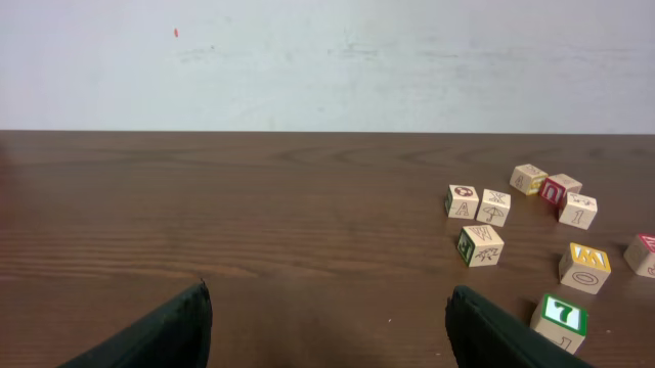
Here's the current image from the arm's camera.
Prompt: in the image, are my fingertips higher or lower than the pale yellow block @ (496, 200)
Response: The fingertips are lower in the image.

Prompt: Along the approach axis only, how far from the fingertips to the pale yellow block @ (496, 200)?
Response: 10.3 inches from the fingertips.

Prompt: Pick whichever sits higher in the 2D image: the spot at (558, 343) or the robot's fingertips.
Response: The robot's fingertips are higher in the 2D image.

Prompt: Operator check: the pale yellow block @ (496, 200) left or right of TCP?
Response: Right!

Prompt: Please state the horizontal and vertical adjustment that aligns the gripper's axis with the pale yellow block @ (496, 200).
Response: Move the gripper 7.5 inches to the right and 4.4 inches down.

